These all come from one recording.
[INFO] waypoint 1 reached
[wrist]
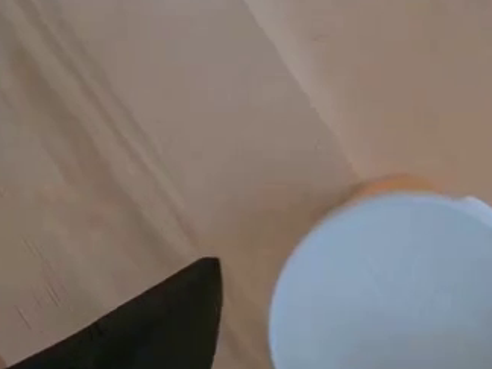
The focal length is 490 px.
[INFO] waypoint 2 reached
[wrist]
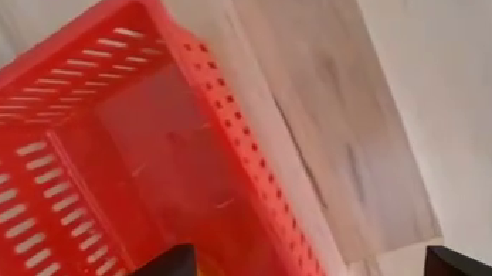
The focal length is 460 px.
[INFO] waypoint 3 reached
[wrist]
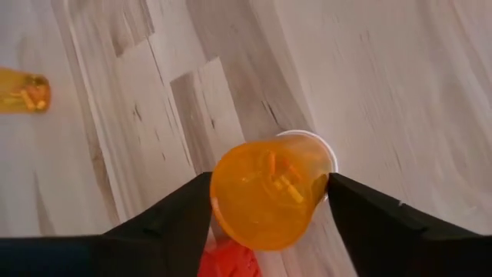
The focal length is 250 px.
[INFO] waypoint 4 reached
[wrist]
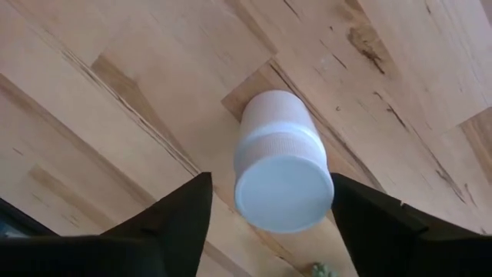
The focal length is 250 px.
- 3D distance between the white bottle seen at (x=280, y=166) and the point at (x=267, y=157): 0.2 inches
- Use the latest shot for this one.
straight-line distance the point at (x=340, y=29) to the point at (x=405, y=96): 2.1 inches
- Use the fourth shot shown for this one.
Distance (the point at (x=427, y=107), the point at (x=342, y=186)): 3.6 inches
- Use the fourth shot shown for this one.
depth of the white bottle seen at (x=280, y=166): 3.3 inches
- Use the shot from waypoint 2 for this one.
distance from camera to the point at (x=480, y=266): 3.4 inches
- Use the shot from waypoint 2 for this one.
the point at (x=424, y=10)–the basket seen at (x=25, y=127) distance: 6.6 inches
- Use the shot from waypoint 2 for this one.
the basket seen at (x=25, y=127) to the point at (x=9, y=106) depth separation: 1.1 inches
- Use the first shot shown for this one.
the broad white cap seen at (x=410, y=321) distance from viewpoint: 2.8 inches
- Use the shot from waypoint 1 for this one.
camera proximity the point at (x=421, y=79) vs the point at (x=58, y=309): The point at (x=421, y=79)
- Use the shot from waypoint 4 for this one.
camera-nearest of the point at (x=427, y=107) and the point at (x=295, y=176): The point at (x=295, y=176)
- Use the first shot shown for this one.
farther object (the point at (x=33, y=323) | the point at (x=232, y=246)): The point at (x=33, y=323)
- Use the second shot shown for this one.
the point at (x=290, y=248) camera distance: 6.3 inches
